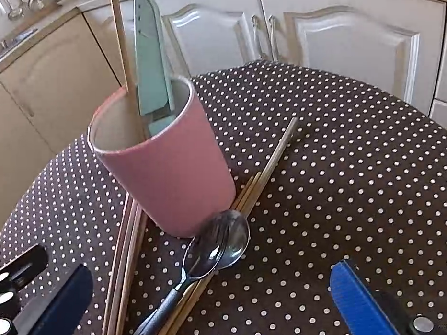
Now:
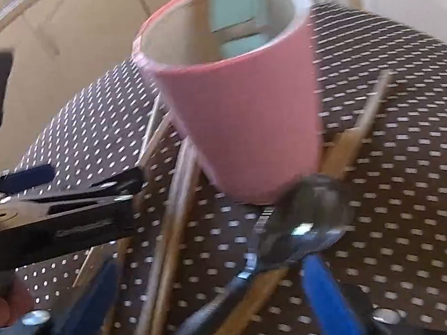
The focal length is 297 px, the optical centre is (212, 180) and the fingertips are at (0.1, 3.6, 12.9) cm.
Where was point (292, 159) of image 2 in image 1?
[207, 202]
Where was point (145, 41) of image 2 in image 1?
[92, 132]
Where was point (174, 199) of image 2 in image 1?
[128, 238]
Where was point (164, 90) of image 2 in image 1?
[108, 165]
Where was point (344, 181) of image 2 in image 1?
[252, 214]
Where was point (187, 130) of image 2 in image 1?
[129, 191]
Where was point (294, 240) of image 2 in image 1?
[209, 261]
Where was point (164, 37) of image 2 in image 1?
[106, 127]
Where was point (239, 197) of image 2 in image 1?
[172, 233]
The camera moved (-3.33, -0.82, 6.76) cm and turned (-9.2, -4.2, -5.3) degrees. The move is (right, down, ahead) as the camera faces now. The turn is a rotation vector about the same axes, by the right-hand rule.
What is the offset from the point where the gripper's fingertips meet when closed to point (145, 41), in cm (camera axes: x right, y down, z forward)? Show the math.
In image 1: (92, 132)
Lens distortion: too large to triangulate
Depth ~ 13.2 cm
Right of the camera ~ -3.3 cm
Down from the camera ~ -6.8 cm
From the fingertips = (right, down, depth) - fingertips = (-3.3, -6.8, 13.2) - (0.1, 3.6, 12.9) = (-3.4, -10.4, 0.3) cm
If I closed now, would that point be between the fingertips? no
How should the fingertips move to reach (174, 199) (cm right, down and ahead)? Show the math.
In image 1: (128, 238)
Lens distortion: too large to triangulate
Depth ~ 20.6 cm
Right of the camera = (x - centre x) * depth / focal length = (174 - 212) * 20.6 / 297 = -2.6 cm
Down from the camera = (y - centre y) * depth / focal length = (199 - 180) * 20.6 / 297 = 1.3 cm
From the fingertips = (right, down, depth) - fingertips = (-2.6, 1.3, 20.6) - (0.1, 3.6, 12.9) = (-2.7, -2.3, 7.7) cm
If I closed now, would that point be between the fingertips? no
